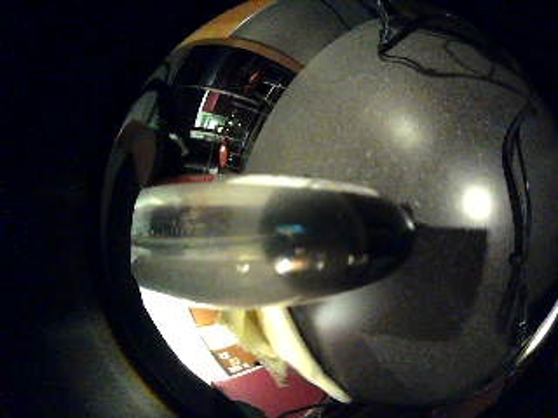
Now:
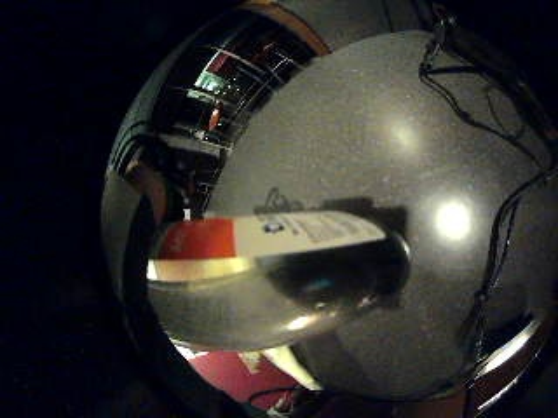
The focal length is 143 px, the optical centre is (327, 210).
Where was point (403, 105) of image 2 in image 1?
[372, 85]
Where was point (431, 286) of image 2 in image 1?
[450, 258]
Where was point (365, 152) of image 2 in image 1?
[348, 137]
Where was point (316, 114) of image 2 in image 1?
[303, 119]
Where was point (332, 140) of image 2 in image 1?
[319, 137]
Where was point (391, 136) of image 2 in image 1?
[368, 115]
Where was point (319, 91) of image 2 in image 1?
[303, 100]
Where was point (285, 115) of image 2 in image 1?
[279, 130]
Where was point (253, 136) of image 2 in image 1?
[257, 156]
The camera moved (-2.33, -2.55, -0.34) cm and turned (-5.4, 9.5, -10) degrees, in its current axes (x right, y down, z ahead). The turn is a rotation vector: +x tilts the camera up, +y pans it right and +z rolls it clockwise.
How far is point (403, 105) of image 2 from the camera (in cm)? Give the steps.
Same point in image 1: (372, 85)
Lens distortion: too large to triangulate
Depth by eye ≈ 10.7 cm
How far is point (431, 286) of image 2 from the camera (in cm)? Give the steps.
Same point in image 1: (450, 258)
Lens distortion: too large to triangulate
Depth by eye ≈ 8.6 cm
